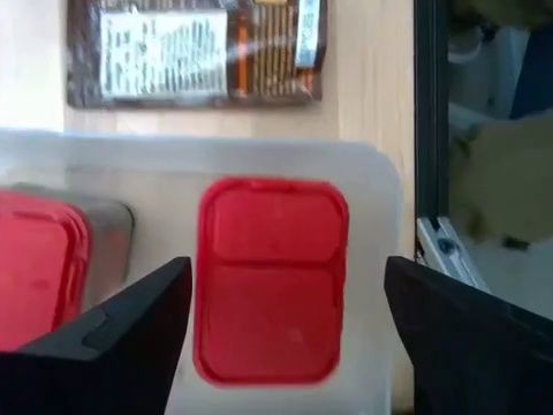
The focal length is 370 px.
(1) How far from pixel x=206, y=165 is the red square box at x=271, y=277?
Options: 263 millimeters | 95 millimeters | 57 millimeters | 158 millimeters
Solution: 95 millimeters
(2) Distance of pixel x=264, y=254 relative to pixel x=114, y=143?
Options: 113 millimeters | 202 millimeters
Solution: 113 millimeters
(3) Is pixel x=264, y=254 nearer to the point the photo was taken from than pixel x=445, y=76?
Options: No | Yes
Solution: Yes
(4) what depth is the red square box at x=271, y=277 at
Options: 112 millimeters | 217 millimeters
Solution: 112 millimeters
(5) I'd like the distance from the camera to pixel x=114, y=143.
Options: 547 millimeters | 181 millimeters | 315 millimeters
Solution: 181 millimeters
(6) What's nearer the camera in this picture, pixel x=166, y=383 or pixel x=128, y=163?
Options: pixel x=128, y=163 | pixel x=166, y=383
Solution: pixel x=166, y=383
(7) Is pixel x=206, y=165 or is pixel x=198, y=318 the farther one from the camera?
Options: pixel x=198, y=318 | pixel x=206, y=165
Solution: pixel x=206, y=165
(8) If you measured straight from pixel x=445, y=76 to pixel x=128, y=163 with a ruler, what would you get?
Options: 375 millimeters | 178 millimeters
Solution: 178 millimeters
